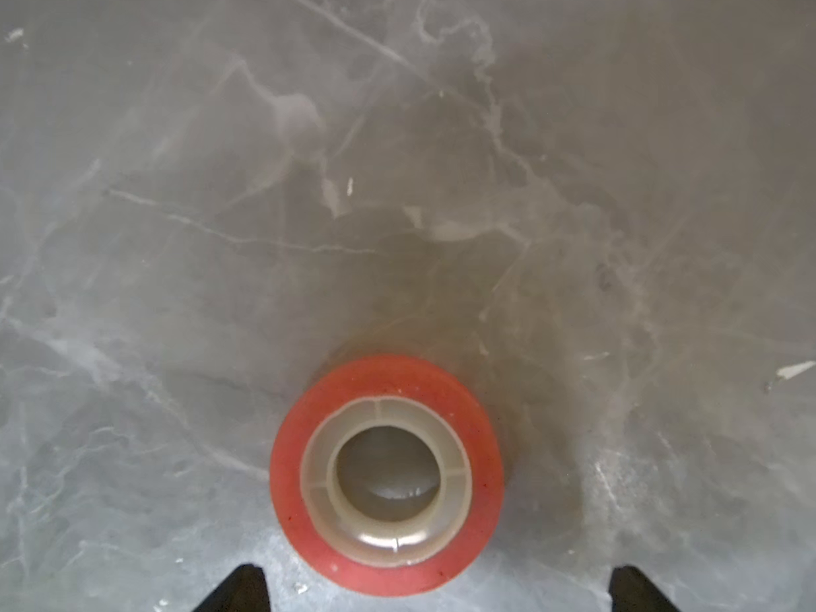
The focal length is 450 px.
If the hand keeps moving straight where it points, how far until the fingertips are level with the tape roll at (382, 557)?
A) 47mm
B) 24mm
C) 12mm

C

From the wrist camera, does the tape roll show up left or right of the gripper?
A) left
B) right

A

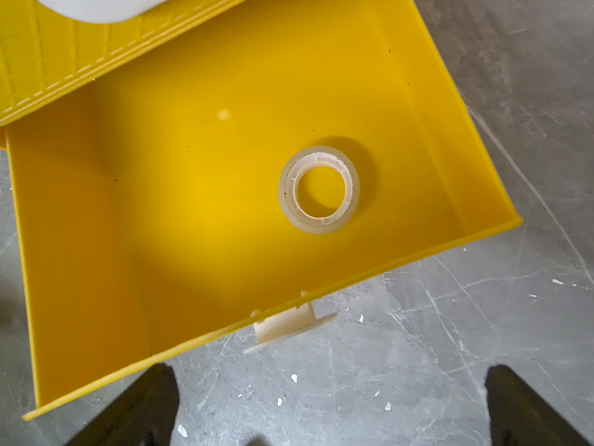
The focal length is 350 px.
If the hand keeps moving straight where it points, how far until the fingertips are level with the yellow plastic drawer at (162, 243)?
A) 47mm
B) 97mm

B

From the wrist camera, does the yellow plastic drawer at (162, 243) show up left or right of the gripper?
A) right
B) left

B

